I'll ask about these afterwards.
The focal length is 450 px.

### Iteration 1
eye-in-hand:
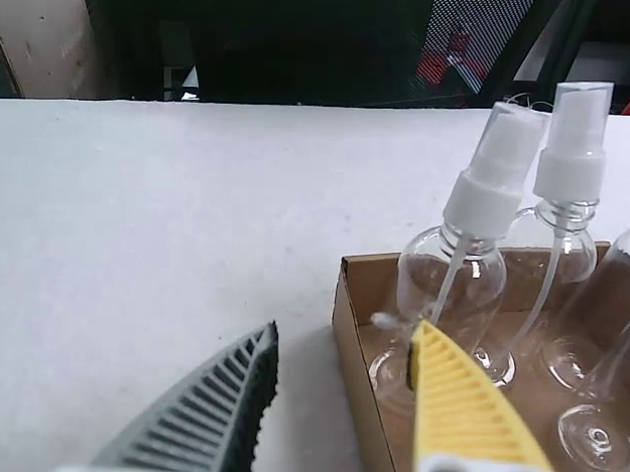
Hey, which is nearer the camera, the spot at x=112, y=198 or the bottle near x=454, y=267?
The bottle near x=454, y=267
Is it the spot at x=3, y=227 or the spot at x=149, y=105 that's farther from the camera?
The spot at x=149, y=105

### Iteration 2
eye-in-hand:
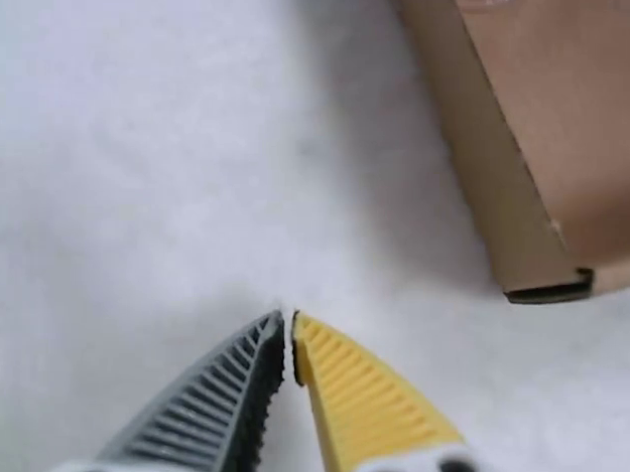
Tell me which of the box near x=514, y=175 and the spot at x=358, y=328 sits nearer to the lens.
The box near x=514, y=175
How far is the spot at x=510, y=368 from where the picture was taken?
5.9 inches
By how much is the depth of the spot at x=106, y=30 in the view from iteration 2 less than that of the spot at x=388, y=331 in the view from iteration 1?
3.0 inches
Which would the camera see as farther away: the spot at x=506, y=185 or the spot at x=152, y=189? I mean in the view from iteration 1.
The spot at x=152, y=189
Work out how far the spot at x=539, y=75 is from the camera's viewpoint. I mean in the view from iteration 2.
6.3 inches
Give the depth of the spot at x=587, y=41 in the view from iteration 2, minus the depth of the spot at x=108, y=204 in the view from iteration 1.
-6.8 inches
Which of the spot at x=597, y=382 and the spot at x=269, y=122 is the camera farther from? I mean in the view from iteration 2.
The spot at x=269, y=122
